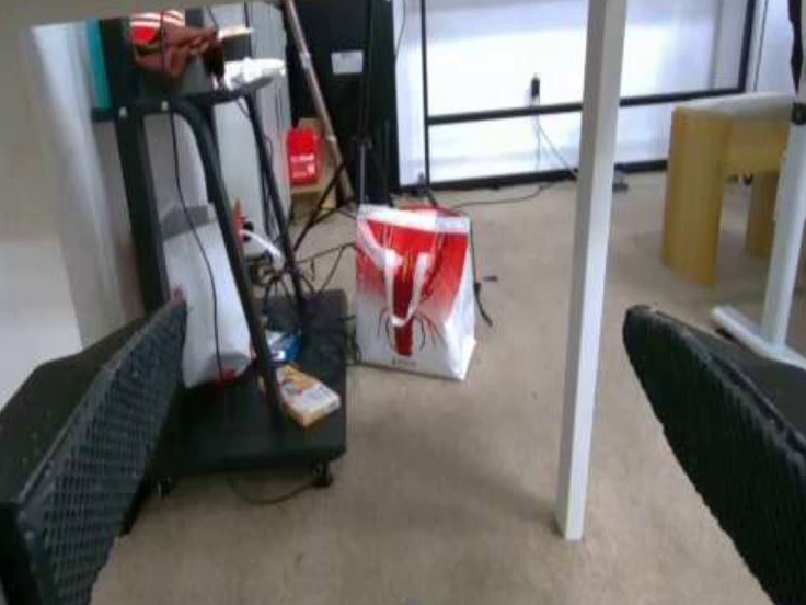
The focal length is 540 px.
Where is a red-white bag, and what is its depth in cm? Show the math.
Position in the image: (416, 306)
Endpoints: (356, 291), (473, 294)
Apparent span = sqrt((473 - 356)^2 + (294 - 291)^2) = 117 px
Physical span ≈ 29.3 cm
Distance = focal length * physical span / apparent span = 540 * 29.3 / 117 = 135.2 cm
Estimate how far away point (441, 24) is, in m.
2.752
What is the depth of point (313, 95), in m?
2.726
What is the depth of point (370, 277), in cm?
134.3
